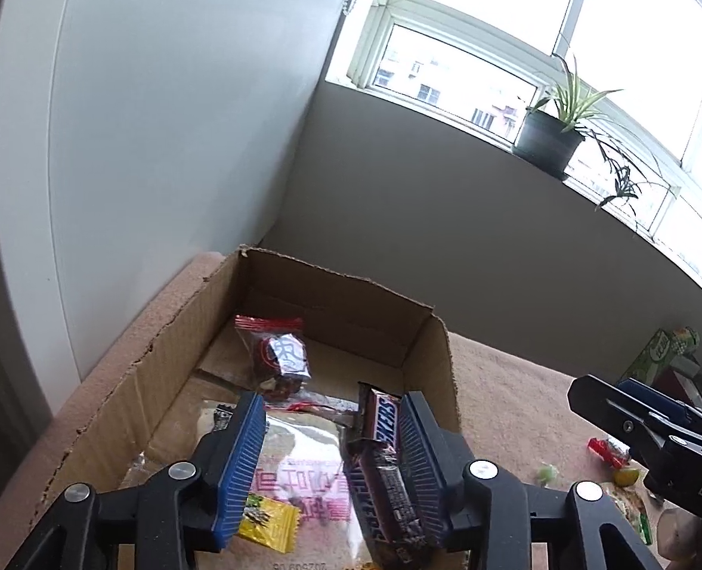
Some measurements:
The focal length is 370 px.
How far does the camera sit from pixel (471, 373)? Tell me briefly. The z-distance from the camera to pixel (471, 373) is 33.3 cm.
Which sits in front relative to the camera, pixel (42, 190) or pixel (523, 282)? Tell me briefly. Comparing how far pixel (42, 190) and pixel (523, 282) are from the camera, the nearer is pixel (42, 190).
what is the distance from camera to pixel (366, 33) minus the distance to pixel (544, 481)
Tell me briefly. Taking pixel (544, 481) as the reference, pixel (366, 33) is farther away by 88.8 cm.
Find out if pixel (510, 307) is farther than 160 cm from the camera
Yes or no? No
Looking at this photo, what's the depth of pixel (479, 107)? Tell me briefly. Pixel (479, 107) has a depth from the camera of 129.2 cm.
